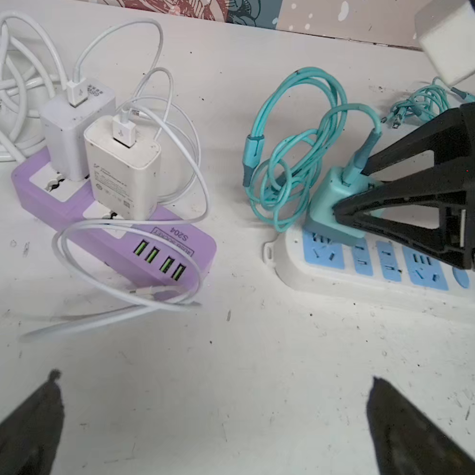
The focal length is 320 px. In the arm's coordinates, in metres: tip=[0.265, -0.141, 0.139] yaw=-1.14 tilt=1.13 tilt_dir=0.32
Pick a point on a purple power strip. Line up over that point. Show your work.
Purple power strip: pixel (153, 246)
Spot straight below the gripper: (167, 433)
Offset right in the image ~ -0.020 m
Offset up in the image ~ 0.102 m
Image right, in the arm's axes = (cos(yaw), sin(yaw)) = (cos(-1.14), sin(-1.14)) = (0.418, -0.909)
Image up, in the arm's axes = (-sin(yaw), cos(yaw)) = (0.909, 0.418)
Move = offset right * image right + offset up * image up = -0.020 * (0.418, -0.909) + 0.102 * (0.909, 0.418) = (0.084, 0.061) m
Target = tip + move = (0.265, -0.141) + (0.084, 0.061) = (0.349, -0.080) m
Length of the move = sqrt(0.084**2 + 0.061**2) = 0.104 m
Lined up to begin with (within 0.02 m)? 0.104 >= 0.02, so no
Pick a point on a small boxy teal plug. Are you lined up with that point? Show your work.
Small boxy teal plug: pixel (323, 206)
Spot straight below the gripper: (167, 433)
Offset right in the image ~ 0.091 m
Offset up in the image ~ 0.120 m
Image right, in the arm's axes = (cos(yaw), sin(yaw)) = (cos(-1.14), sin(-1.14)) = (0.418, -0.909)
Image up, in the arm's axes = (-sin(yaw), cos(yaw)) = (0.909, 0.418)
Move = offset right * image right + offset up * image up = 0.091 * (0.418, -0.909) + 0.120 * (0.909, 0.418) = (0.147, -0.033) m
Target = tip + move = (0.265, -0.141) + (0.147, -0.033) = (0.412, -0.174) m
Length of the move = sqrt(0.147**2 + (-0.033)**2) = 0.151 m
Lined up (within 0.02 m)? 0.151 >= 0.02, so no
